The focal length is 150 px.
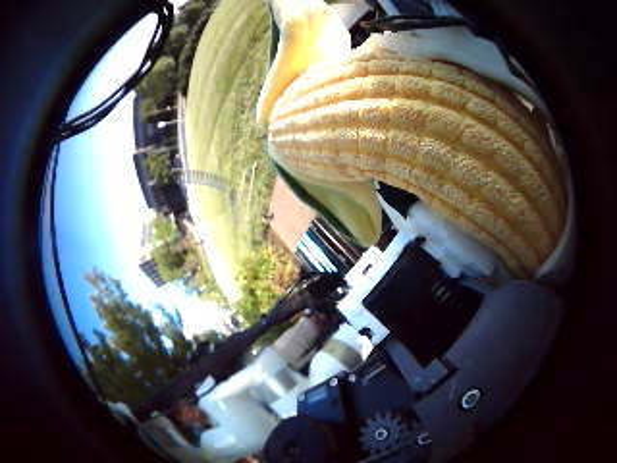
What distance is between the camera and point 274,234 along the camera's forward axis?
218.8 centimetres

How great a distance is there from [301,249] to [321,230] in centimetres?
12.0

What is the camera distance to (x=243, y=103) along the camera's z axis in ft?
5.161

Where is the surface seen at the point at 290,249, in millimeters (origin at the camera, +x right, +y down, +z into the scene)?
(-249, 313, 2025)

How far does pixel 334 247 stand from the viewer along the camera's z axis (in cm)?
37.4

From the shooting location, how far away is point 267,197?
195.8 cm

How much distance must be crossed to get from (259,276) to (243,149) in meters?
1.901

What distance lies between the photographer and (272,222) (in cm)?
210.2

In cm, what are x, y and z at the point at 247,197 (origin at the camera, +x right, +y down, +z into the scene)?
(-102.7, -50.6, 237.0)

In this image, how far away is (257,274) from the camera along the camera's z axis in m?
1.946

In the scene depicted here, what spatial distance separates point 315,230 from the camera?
0.400m

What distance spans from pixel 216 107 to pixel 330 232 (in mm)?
3730

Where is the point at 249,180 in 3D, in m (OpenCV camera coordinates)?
(-0.907, -0.732, 2.133)

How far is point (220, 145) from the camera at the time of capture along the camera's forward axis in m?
2.607

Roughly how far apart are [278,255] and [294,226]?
27.28 inches

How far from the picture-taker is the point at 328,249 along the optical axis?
38.8 cm
